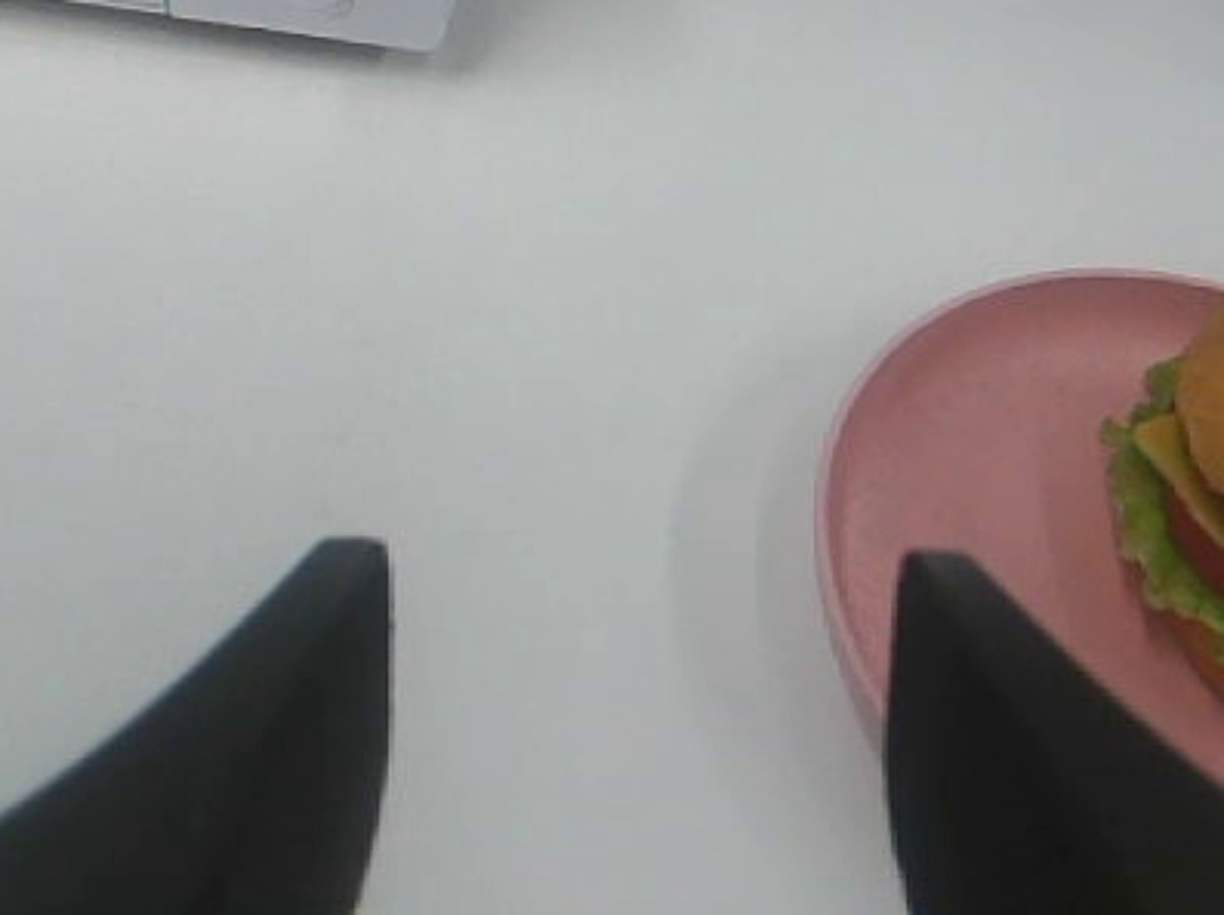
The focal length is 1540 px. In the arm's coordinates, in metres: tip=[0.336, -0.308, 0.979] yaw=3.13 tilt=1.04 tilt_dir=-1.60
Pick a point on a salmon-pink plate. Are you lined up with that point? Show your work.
Salmon-pink plate: at (978, 463)
Spot straight below the gripper: below the image
Gap right in the image ≈ 0.103 m
Gap up in the image ≈ 0.165 m
Image right, in the arm's axes = (cos(yaw), sin(yaw)) = (cos(3.13), sin(3.13)) = (-1.000, 0.012)
Image up, in the arm's axes = (-sin(yaw), cos(yaw)) = (-0.012, -1.000)
Move = gap right × image right + gap up × image up = 0.103 × (-1.000, 0.012) + 0.165 × (-0.012, -1.000) = (-0.105, -0.164) m
Goal = tip + move = (0.336, -0.308) + (-0.105, -0.164) = (0.231, -0.472) m
Length of the move = √((-0.105)² + (-0.164)²) = 0.195 m
Lined up (within 0.02 m)? 0.195 ≥ 0.02, so no
